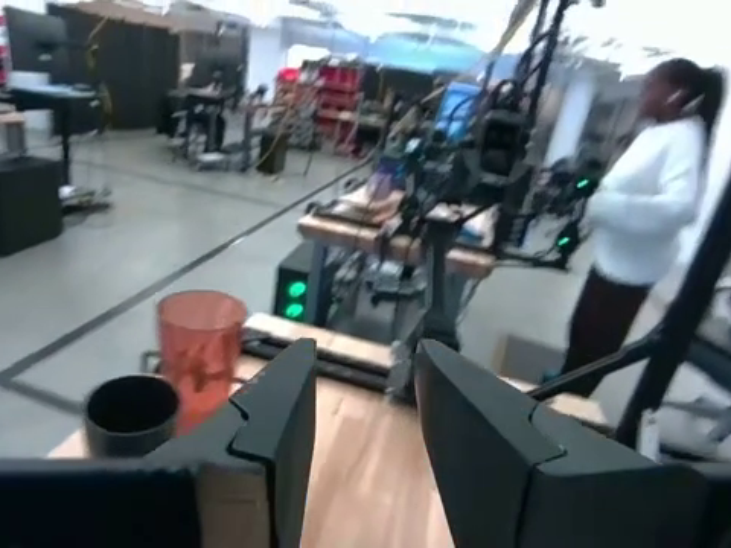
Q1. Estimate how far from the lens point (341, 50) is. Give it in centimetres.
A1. 571.4 cm.

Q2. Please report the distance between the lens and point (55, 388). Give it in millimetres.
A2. 2079 mm.

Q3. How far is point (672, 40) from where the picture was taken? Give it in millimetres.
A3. 4014 mm.

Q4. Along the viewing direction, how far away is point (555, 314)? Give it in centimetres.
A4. 382.0 cm.

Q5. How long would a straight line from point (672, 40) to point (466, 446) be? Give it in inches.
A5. 195.0 in.

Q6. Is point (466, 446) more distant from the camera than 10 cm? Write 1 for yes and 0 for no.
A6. 0

